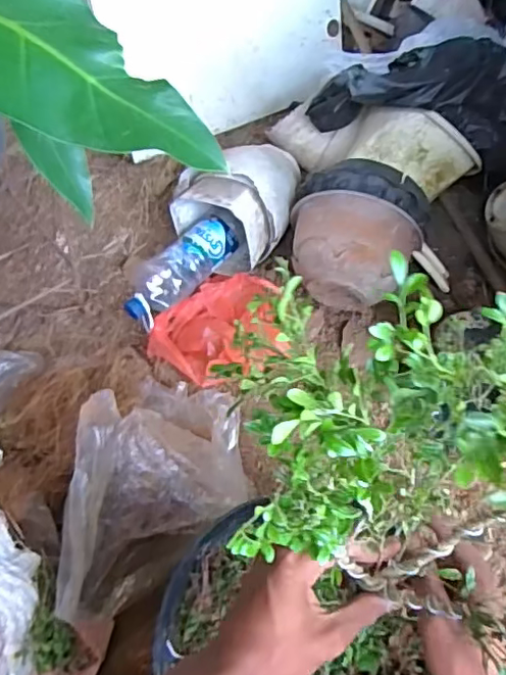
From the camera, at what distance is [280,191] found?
3.209ft

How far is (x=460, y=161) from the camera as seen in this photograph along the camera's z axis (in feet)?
3.158

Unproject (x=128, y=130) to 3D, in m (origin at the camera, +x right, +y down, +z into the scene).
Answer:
(-0.075, -0.124, 0.351)

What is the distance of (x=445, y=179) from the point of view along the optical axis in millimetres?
973

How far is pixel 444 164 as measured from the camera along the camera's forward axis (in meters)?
0.959

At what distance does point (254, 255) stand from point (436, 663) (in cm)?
70.0

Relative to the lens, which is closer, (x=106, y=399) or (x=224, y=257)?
(x=106, y=399)

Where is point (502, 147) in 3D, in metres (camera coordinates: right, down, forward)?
(0.406, -0.309, 0.953)

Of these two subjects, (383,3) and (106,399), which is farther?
(383,3)

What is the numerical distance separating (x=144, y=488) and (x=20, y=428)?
24.3 centimetres

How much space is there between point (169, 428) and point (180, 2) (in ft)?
2.666

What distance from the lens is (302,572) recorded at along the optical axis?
1.307ft

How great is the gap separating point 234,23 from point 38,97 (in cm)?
93.1

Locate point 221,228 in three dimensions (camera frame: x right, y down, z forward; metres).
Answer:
(-0.053, -0.187, 1.011)

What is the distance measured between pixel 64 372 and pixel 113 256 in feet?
1.067

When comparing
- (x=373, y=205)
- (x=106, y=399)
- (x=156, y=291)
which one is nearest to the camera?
(x=106, y=399)

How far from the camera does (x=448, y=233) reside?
3.567ft

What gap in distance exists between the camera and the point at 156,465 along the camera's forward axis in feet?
2.302

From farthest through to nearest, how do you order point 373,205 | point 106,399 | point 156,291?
point 156,291
point 373,205
point 106,399

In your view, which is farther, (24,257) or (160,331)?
(24,257)

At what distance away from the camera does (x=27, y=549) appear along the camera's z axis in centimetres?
73.3

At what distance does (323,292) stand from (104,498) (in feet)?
1.602

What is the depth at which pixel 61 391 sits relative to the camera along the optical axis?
2.679 feet
